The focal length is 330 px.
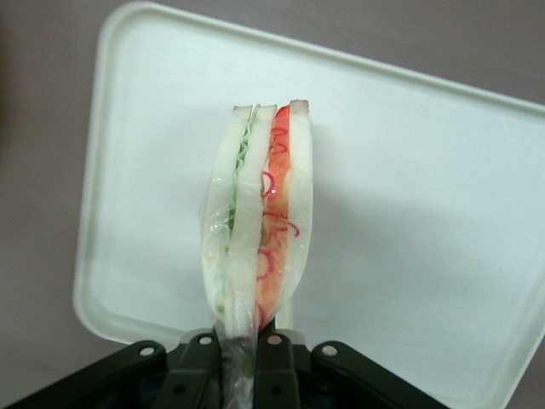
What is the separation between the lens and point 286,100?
0.240 m

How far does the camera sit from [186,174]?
0.842 ft

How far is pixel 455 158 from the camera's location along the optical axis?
0.798ft

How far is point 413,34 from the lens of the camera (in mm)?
224

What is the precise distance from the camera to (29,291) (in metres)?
0.292

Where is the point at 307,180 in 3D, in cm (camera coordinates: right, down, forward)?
(1.3, -1.2, 13.5)

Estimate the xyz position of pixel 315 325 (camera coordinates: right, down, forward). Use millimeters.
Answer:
(35, 100, 284)

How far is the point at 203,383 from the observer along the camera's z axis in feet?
0.293

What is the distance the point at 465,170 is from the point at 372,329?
0.488ft

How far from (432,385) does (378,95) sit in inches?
10.03

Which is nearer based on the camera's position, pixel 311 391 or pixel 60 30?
pixel 311 391

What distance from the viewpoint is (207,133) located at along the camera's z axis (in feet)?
0.814

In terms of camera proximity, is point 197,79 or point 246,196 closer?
point 246,196

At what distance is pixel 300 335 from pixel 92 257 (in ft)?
0.734

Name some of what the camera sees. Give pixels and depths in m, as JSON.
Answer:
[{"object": "tray", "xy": [409, 170], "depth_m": 0.247}, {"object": "sandwich", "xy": [259, 221], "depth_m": 0.129}]

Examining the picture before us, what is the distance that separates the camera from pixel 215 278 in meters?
0.127

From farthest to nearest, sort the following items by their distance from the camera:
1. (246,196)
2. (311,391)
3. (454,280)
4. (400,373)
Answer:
(400,373) → (454,280) → (246,196) → (311,391)

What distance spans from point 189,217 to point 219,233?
14.4 cm
